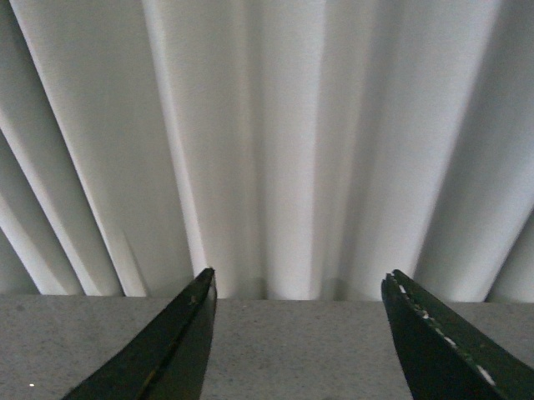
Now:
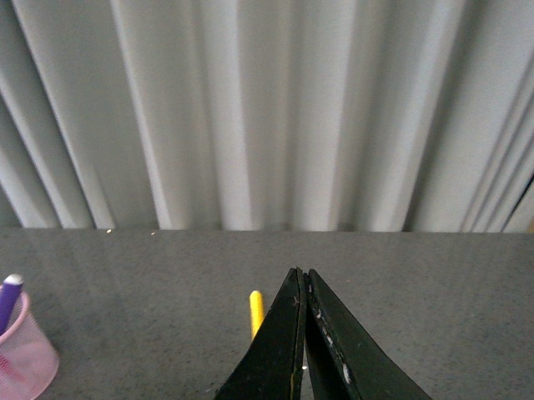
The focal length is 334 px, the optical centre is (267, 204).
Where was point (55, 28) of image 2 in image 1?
[79, 79]
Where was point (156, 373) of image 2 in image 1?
out of view
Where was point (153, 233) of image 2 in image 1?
hidden
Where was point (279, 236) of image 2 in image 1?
[342, 308]
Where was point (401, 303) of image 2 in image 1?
out of view
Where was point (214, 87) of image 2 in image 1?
[276, 144]
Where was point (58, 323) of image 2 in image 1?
out of view
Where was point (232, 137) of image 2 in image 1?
[294, 201]
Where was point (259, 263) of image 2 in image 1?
[326, 353]
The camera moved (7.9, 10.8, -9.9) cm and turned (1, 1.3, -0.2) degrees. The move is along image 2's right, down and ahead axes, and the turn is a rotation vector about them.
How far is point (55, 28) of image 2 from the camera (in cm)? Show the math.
Match in image 1: (79, 79)
Lens distortion: small
Corrected for the turn = (79, 79) rotated by (-1, -1.3, 0.2) degrees = (71, 83)
Disparity in y = 83 − 28 = 55 px
Pixels from centre = 83 − 204 = -121 px
Depth = (focal length × move down − pixels from centre × move ahead) ÷ disparity = (334 × 10.8 − (-121) × (-9.9)) ÷ 55 = (3607.2 − 1197.9) ÷ 55 = 2409.3 ÷ 55 = 43.8 cm
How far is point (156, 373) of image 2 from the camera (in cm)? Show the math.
Match in image 1: out of view, so can't triangulate
Depth by eye ≈ 37.0 cm
